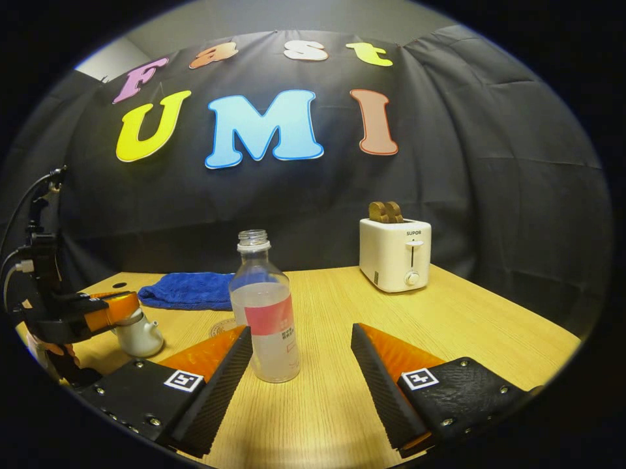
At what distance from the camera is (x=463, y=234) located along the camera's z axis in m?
0.623

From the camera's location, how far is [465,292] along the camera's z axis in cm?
34.6

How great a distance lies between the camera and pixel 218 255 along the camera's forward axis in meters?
0.617

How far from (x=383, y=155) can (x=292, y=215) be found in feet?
1.216

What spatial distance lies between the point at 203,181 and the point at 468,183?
0.936 meters

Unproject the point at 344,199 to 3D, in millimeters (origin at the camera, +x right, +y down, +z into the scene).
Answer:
(97, -120, 622)

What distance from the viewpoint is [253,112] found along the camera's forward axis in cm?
56.5

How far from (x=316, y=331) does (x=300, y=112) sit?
0.692m

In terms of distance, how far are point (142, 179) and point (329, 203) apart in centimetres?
67.4

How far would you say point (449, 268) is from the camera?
63.9 centimetres

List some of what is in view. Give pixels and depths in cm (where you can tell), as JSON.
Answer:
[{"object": "table", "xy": [469, 326]}, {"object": "white toaster", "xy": [395, 253], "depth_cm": 38.7}]

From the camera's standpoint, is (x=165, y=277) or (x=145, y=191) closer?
(x=165, y=277)

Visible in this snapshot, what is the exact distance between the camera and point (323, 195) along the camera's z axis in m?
0.617

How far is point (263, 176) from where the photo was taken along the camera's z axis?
59.7cm

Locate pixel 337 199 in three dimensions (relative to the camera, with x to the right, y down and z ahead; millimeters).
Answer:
(75, -119, 621)

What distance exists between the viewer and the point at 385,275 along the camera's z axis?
407mm

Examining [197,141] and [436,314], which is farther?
[197,141]

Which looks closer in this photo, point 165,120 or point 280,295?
point 280,295
